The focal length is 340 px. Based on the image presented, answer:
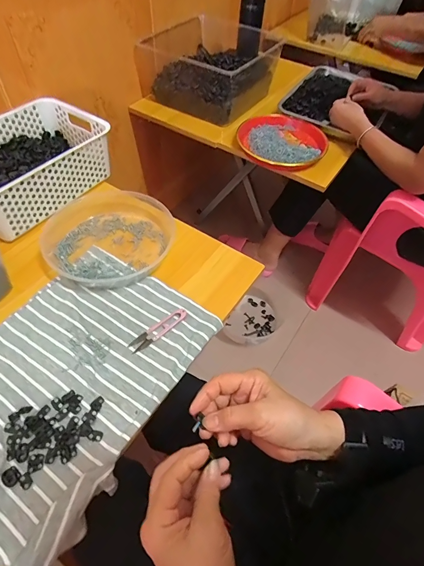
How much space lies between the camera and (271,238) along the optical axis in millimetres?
1155

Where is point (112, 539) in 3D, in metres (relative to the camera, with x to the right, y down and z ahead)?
(-0.134, 0.346, 0.459)

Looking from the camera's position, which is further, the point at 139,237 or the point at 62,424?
the point at 139,237

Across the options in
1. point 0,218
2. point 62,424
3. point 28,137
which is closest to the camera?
point 62,424

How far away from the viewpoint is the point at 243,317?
114.1 centimetres

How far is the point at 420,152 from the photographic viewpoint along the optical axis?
2.250 ft

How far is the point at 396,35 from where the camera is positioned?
132.2 cm

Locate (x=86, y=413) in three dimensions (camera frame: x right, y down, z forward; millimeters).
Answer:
(-166, 173, 452)

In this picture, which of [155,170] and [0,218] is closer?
[0,218]

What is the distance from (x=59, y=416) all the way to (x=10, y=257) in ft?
1.032

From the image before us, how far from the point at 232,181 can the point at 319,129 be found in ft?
1.233

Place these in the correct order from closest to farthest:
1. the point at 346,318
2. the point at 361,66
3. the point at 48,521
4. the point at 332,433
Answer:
the point at 332,433
the point at 48,521
the point at 346,318
the point at 361,66

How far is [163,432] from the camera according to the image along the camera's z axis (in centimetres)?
59.6

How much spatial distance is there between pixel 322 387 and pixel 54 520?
931 millimetres

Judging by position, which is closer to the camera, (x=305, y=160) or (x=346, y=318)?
(x=305, y=160)

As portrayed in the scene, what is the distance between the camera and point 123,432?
439 millimetres

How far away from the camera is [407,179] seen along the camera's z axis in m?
0.742

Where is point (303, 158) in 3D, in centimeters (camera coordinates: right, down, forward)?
(21.8, -29.7, 81.4)

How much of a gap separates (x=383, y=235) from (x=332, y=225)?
1.439 ft

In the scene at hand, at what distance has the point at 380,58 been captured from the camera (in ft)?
4.269

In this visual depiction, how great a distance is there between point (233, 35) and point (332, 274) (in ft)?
2.826

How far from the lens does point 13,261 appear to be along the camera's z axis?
0.604 m

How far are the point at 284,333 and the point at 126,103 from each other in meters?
0.849
